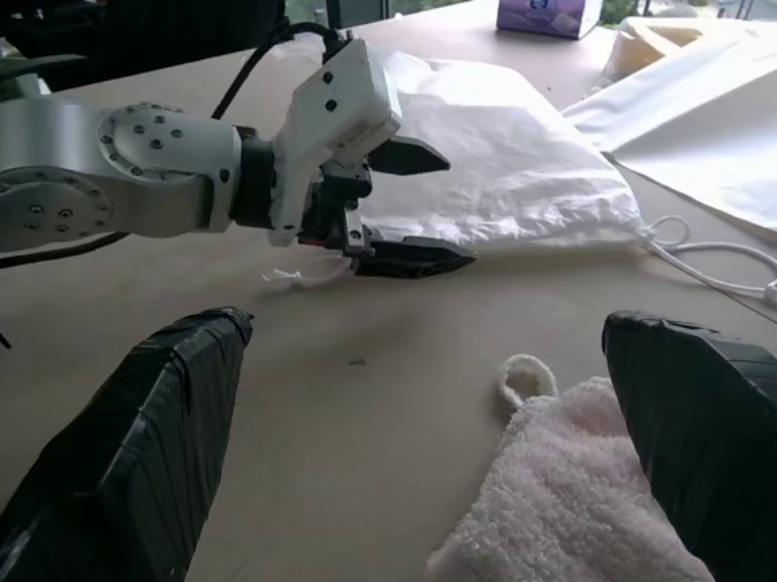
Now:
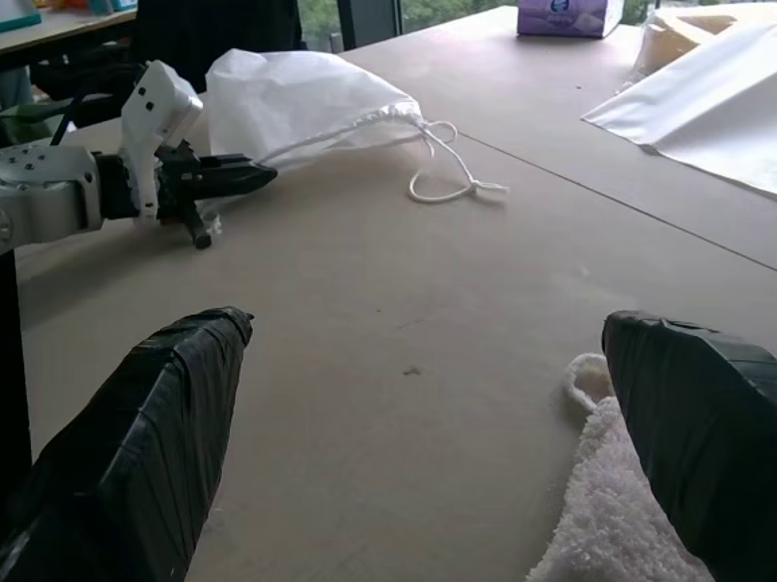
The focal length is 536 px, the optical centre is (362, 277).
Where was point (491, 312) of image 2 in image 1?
[436, 308]
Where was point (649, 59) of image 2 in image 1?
[618, 66]
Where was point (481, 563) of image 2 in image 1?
[399, 545]
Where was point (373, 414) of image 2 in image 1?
[314, 401]
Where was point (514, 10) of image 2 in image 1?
[495, 3]
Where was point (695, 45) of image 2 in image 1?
[661, 55]
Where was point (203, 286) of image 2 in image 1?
[163, 266]
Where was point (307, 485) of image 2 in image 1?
[246, 466]
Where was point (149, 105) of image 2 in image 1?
moved
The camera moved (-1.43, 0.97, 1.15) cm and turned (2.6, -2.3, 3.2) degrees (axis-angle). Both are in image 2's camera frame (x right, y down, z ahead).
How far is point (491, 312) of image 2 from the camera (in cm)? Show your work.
Same point in image 1: (436, 308)
Lens distortion: small
Corrected for the turn = (436, 308) rotated by (-2.6, 2.3, -3.2) degrees = (461, 328)
Shift in x = 461 - 491 = -30 px
Pixels from centre = 461 - 362 = 99 px
Depth = (focal length × move right - pixels from centre × move ahead) / shift = (536 × (-1.43) - 99 × 1.15) / (-30) = (-766.48 - 113.85) / (-30) = -880.33 / (-30) = 29.3 cm
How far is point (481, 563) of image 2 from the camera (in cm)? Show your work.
Same point in image 1: (399, 545)
Lens distortion: small
Corrected for the turn = (399, 545) rotated by (-2.6, 2.3, -3.2) degrees = (438, 574)
Shift in x = 438 - 481 = -43 px
Pixels from centre = 438 - 362 = 76 px
Depth = (focal length × move right - pixels from centre × move ahead) / shift = (536 × (-1.43) - 76 × 1.15) / (-43) = (-766.48 - 87.4) / (-43) = -853.88 / (-43) = 19.9 cm
